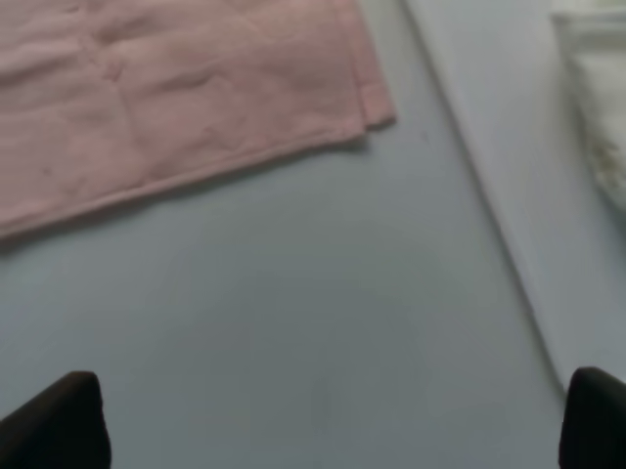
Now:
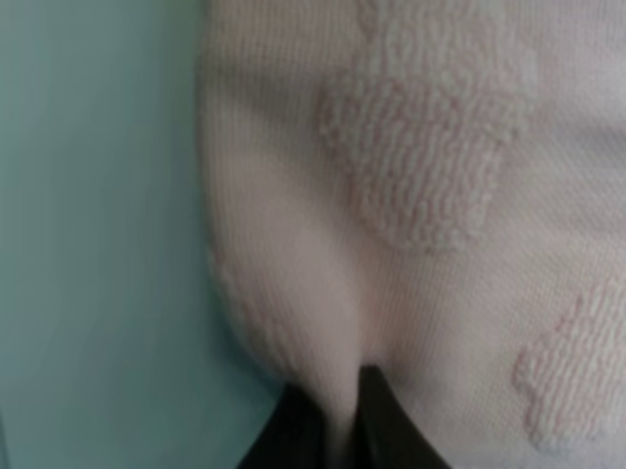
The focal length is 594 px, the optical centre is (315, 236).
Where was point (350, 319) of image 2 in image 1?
out of view
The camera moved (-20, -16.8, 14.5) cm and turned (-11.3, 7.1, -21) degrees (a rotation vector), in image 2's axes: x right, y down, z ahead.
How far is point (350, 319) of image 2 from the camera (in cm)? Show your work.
Match in image 1: out of view, so can't triangulate
Depth by eye ≈ 10.2 cm
